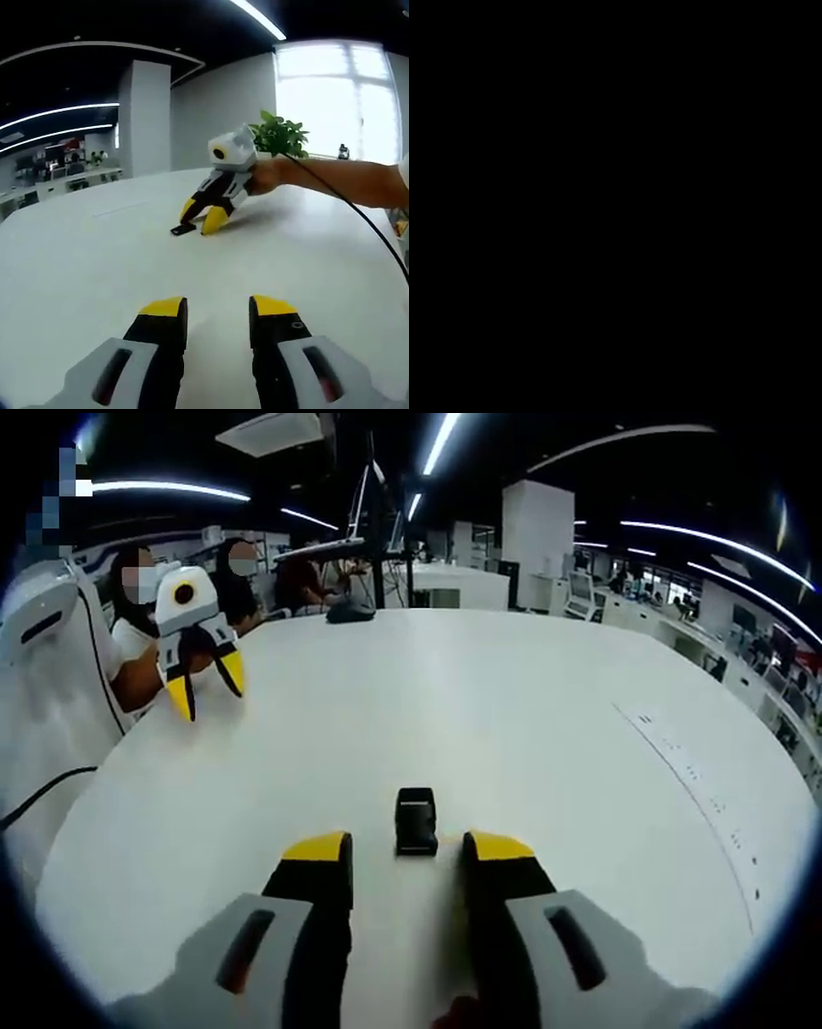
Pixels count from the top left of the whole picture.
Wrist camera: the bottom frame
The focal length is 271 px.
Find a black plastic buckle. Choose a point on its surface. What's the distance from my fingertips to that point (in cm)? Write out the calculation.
Where the fingertips would meet: pixel (432, 831), depth ≈ 12.8 cm
Black plastic buckle: pixel (415, 821), depth ≈ 12.3 cm
Ahead = object depth − fingertip depth = 12.3 − 12.8 = -0.5 cm
Right of the fingertips ≈ -0.9 cm
Down from the fingertips ≈ -0.7 cm
Distance = √(ahead² + right² + down²) = √((-0.5)² + (-0.9)² + (-0.7)²) = 1.2 cm
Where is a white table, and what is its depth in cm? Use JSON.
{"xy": [539, 722], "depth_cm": 20.7}
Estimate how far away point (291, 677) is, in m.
0.290
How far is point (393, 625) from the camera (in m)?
0.462
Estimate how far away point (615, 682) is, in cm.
27.3
